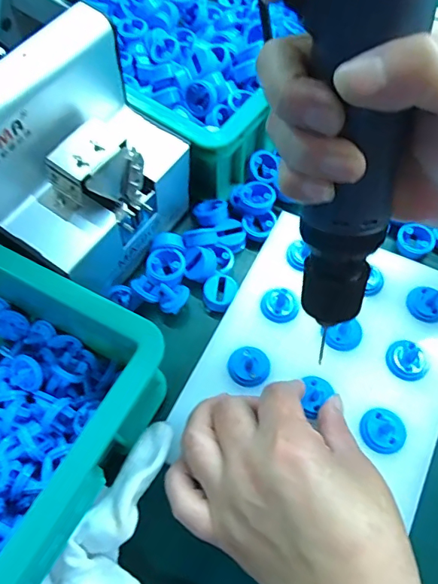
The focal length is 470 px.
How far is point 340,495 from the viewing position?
0.661 ft

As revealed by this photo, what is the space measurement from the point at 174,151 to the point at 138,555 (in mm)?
251

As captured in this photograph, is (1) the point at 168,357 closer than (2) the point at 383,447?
No

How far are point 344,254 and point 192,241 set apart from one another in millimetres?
163

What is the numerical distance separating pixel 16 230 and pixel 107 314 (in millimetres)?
81

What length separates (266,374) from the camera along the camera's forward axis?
29.7 cm

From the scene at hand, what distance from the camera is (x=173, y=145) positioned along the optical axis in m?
0.321

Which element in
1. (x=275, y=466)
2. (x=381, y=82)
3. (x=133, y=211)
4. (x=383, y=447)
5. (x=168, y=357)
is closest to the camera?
(x=381, y=82)

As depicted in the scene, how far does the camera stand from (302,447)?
21.2cm

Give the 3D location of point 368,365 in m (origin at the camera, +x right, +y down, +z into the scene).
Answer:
(0.096, 0.047, 0.301)

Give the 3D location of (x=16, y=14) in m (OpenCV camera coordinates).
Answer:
(-0.133, -0.182, 0.307)

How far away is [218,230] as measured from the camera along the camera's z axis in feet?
1.197

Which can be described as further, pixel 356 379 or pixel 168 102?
pixel 168 102

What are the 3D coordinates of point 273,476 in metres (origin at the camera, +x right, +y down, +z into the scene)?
(0.024, 0.081, 0.207)

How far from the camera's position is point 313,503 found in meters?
0.199

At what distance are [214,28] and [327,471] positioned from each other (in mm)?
391

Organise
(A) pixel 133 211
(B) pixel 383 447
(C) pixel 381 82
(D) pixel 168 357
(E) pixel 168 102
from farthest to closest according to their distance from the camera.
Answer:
1. (E) pixel 168 102
2. (D) pixel 168 357
3. (A) pixel 133 211
4. (B) pixel 383 447
5. (C) pixel 381 82

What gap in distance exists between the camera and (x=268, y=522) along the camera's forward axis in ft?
0.684

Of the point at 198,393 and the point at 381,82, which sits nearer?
the point at 381,82

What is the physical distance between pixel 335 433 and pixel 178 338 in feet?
0.437

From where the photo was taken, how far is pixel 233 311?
32.4 centimetres

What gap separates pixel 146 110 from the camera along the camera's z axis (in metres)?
0.328

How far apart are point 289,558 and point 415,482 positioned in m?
0.102
